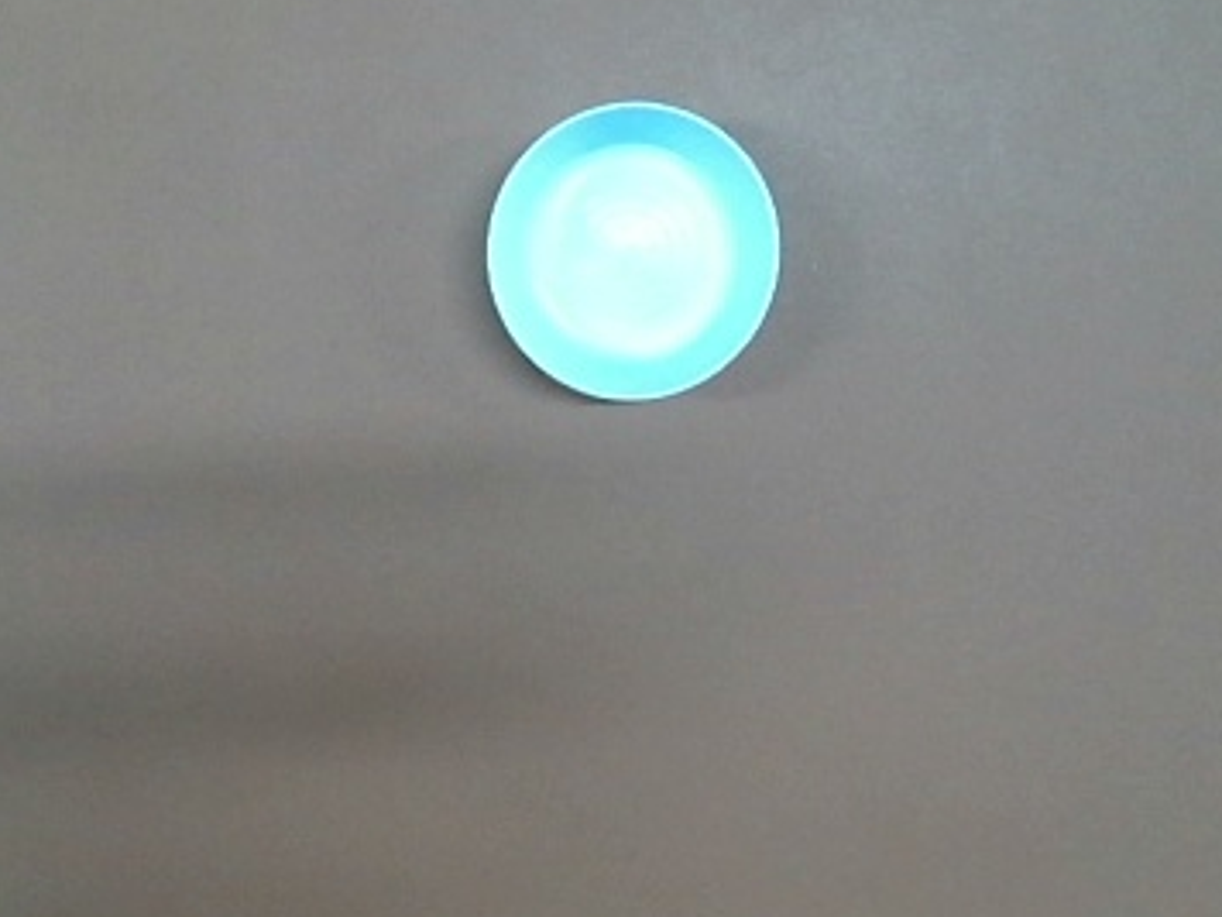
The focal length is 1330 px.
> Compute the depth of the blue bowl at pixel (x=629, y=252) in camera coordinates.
57.8 cm.
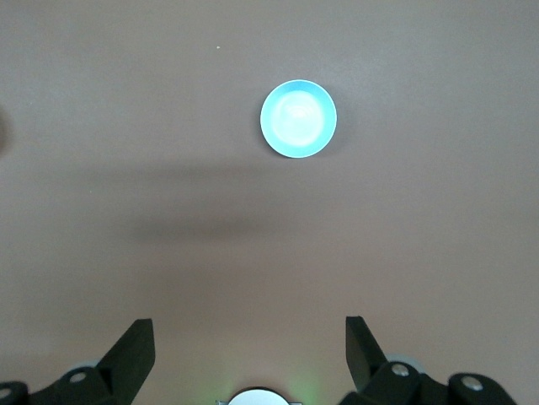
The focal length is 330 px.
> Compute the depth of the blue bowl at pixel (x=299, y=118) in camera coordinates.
54.6 cm.
